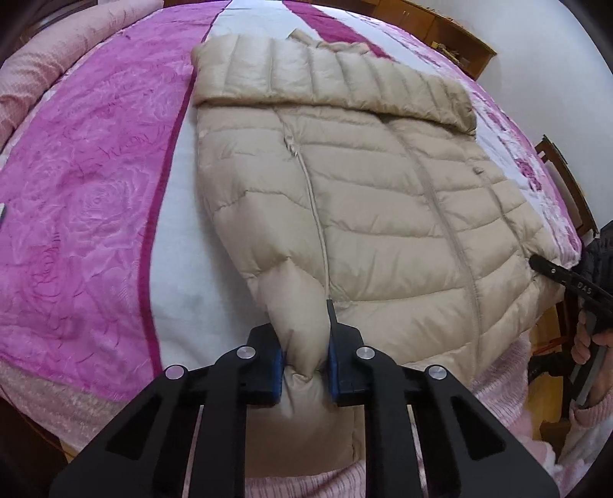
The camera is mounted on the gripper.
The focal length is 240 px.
<question>What's the depth to the spot at pixel (415, 243), in inches?</question>
<answer>about 6.4 inches</answer>
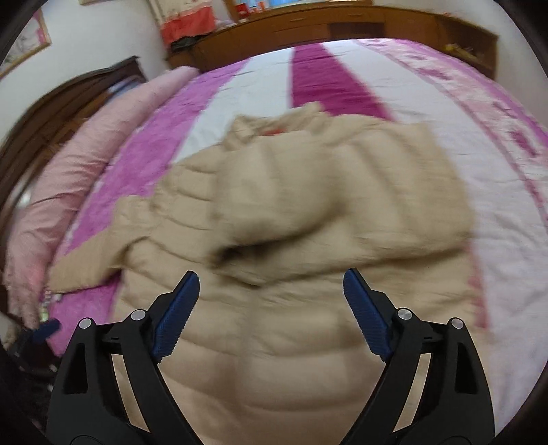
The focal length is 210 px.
<question>What's the depth to the spot at pixel (307, 249), in inches?</question>
<answer>about 6.7 inches</answer>
